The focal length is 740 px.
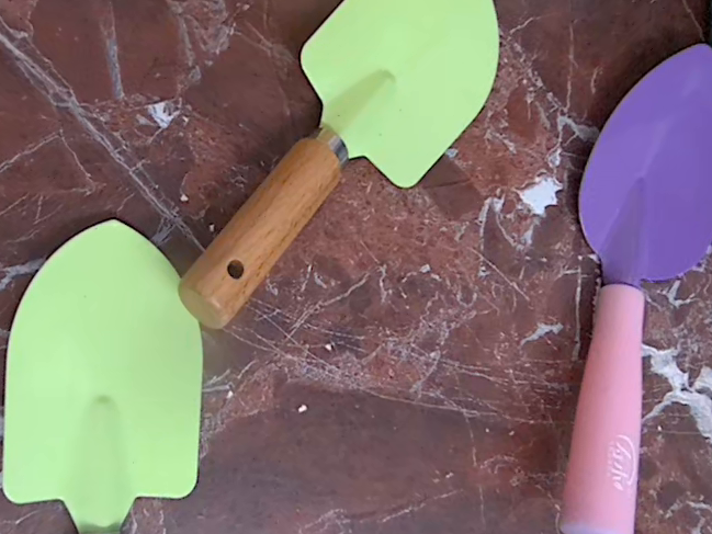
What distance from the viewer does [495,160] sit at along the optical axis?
345 mm

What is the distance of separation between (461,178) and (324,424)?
0.384 ft

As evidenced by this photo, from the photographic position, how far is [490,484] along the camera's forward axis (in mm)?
331

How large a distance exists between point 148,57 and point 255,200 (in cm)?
7.1

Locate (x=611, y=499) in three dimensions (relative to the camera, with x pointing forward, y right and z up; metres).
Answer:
(0.308, 0.091, -0.082)

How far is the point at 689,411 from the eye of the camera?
0.38 metres

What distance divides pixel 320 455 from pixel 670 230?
19.1 centimetres

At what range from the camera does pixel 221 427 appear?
284 mm

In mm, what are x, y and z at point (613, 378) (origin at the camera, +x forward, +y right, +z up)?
(330, 99, -42)

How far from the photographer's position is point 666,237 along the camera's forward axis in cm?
37.3

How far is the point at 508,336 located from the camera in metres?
0.34

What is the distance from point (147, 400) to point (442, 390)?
0.410 feet

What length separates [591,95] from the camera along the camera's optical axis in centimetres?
37.0

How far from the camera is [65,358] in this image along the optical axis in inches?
10.02

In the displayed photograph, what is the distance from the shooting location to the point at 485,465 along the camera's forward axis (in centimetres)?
33.1

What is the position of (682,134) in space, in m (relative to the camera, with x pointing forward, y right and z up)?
(0.374, 0.142, 0.057)

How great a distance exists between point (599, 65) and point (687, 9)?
0.199 ft

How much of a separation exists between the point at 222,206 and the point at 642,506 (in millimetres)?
224
